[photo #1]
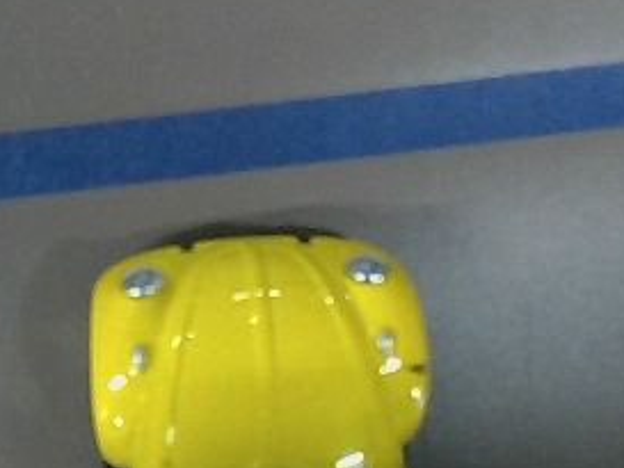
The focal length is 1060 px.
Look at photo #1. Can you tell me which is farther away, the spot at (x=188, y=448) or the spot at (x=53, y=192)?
the spot at (x=53, y=192)
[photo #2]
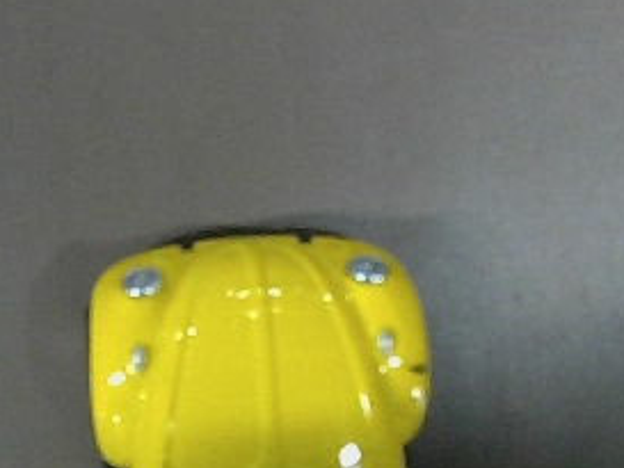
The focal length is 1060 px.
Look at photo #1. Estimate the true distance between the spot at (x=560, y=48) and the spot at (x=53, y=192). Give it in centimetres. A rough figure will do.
8cm
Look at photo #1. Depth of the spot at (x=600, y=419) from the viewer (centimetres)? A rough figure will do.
18cm
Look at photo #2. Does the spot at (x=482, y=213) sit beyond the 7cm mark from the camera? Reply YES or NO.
YES
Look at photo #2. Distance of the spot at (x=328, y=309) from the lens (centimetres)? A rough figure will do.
14cm
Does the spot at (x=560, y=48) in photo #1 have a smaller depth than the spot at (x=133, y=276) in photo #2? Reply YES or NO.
NO
